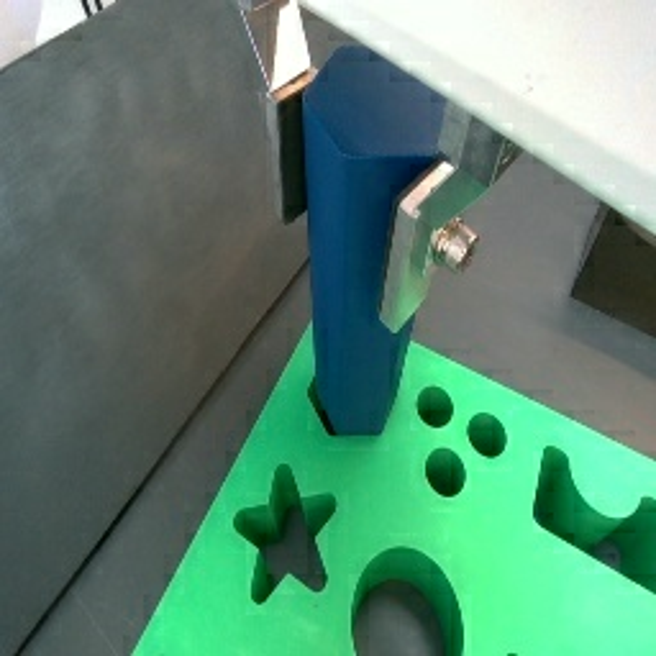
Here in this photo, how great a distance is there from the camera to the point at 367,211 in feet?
0.411

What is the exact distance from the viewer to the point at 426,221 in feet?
0.367

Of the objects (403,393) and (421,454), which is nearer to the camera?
(421,454)

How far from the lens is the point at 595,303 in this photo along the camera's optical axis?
1.081 feet

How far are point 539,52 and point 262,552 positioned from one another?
0.246 meters

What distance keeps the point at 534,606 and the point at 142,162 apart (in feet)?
1.050

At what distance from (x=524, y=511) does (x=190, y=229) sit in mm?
267

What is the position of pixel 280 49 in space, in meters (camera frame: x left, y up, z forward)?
(0.013, 0.069, 0.130)

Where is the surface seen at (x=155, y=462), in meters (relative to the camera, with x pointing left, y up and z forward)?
(0.119, -0.071, 0.288)

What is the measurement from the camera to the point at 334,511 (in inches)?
8.97

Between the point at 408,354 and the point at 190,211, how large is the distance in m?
0.186

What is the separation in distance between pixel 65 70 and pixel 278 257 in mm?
182

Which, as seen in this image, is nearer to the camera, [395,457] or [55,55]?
[395,457]

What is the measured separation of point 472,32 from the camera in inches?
2.84

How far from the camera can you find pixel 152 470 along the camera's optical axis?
0.290 metres

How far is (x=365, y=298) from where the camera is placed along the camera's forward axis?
153 millimetres

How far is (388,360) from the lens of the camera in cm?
18.4

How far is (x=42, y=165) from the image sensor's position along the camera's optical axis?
260mm

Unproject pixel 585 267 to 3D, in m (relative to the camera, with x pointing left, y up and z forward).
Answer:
(-0.213, 0.038, 0.319)

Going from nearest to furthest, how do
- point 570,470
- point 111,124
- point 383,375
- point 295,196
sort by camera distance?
point 295,196, point 383,375, point 570,470, point 111,124

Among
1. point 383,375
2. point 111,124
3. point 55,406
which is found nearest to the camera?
point 383,375

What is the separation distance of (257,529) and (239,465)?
0.031 meters
